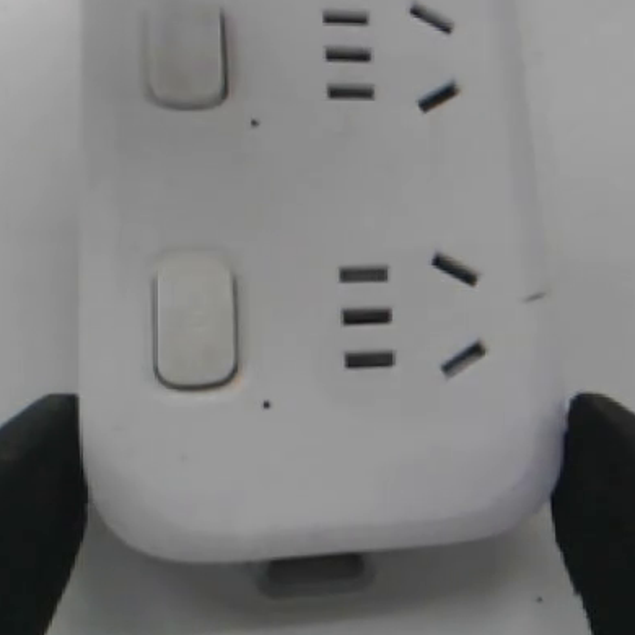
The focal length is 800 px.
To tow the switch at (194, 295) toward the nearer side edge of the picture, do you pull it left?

Yes.

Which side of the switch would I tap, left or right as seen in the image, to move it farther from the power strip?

Right.

